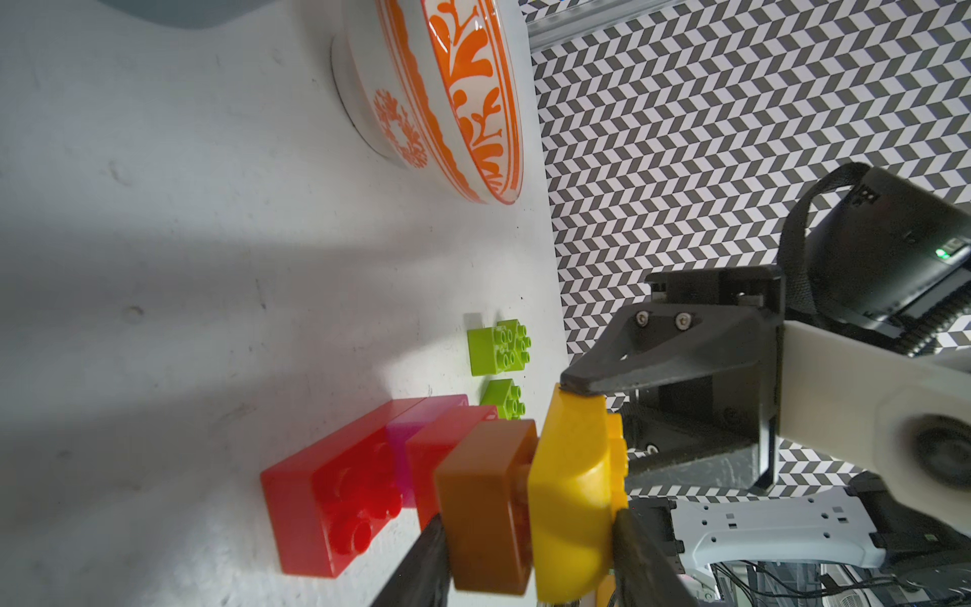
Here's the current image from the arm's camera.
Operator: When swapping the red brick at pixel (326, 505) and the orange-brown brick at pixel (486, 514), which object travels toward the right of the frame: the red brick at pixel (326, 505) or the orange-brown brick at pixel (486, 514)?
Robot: the red brick
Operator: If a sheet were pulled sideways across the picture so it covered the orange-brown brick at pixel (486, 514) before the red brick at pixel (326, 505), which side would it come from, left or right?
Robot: right
